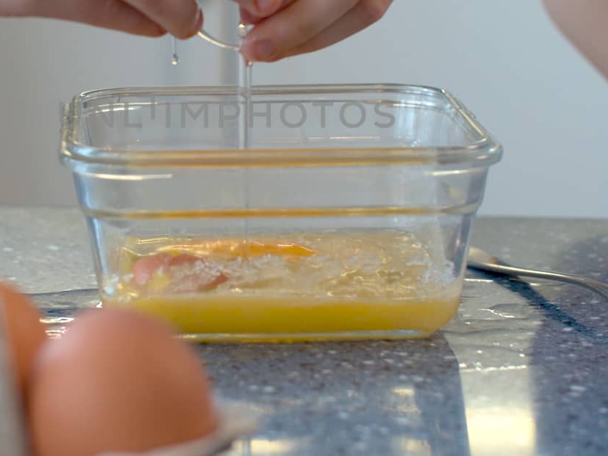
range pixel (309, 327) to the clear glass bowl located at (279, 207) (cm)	4.7
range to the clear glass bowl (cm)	67.0
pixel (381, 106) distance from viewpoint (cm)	78.0
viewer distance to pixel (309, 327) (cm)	67.0
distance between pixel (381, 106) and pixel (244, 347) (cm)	15.6
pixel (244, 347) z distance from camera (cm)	67.0
